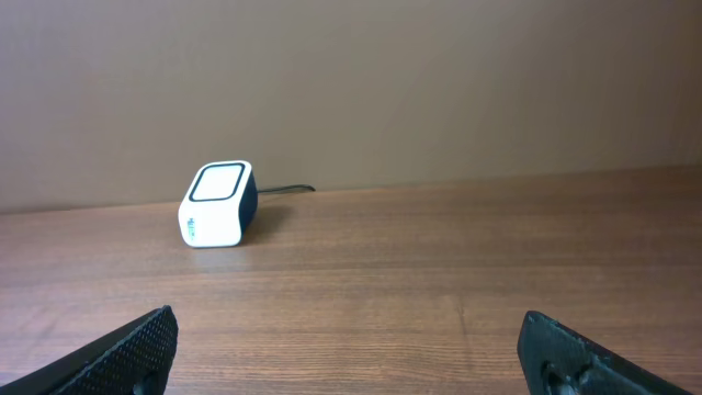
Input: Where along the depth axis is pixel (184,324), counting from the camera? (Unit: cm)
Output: It's 37.0 centimeters away.
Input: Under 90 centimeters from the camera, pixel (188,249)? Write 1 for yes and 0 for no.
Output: 1
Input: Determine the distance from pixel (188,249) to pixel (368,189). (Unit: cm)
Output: roughly 30.7 centimeters
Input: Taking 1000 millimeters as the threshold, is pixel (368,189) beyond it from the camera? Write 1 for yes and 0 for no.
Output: 0
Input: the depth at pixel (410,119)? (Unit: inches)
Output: It's roughly 23.0 inches from the lens.
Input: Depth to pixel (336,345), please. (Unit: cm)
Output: About 32.5 centimeters from the camera.
